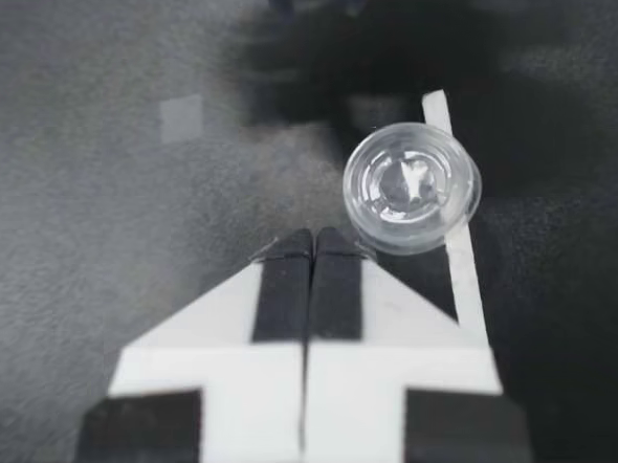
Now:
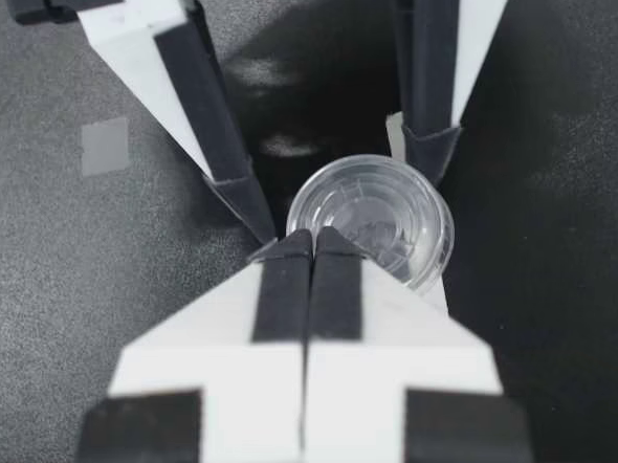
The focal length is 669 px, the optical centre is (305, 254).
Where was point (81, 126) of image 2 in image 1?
[160, 102]
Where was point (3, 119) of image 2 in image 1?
[92, 95]
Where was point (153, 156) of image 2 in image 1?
[222, 130]
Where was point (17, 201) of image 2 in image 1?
[102, 165]
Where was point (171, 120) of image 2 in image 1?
moved
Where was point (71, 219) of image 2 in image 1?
[149, 181]
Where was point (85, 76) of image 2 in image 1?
[164, 61]
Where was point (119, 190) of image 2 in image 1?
[192, 158]
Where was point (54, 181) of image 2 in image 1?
[135, 149]
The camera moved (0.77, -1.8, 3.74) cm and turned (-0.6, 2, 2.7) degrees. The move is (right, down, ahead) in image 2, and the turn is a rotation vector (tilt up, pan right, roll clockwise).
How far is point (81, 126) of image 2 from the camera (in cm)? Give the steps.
Same point in image 1: (160, 102)
Lens distortion: small
With the camera's turn undone = (160, 102) rotated by (0.6, -2, -2.7) degrees = (128, 101)
Parallax in x = 128 - 81 = 47 px
Pixels from centre = 128 - 305 = -177 px
Depth = (focal length × move right - pixels from centre × move ahead) / parallax = (669 × 0.77 - (-177) × 3.74) / 47 = (515.13 - (-661.98)) / 47 = 1177.11 / 47 = 25.0 cm
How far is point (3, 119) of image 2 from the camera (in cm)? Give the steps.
Same point in image 1: (92, 95)
Lens distortion: small
With the camera's turn undone = (92, 95) rotated by (0.6, -2, -2.7) degrees = (58, 97)
Parallax in x = 58 - 3 = 55 px
Pixels from centre = 58 - 305 = -247 px
Depth = (focal length × move right - pixels from centre × move ahead) / parallax = (669 × 0.77 - (-247) × 3.74) / 55 = (515.13 - (-923.78)) / 55 = 1438.91 / 55 = 26.2 cm
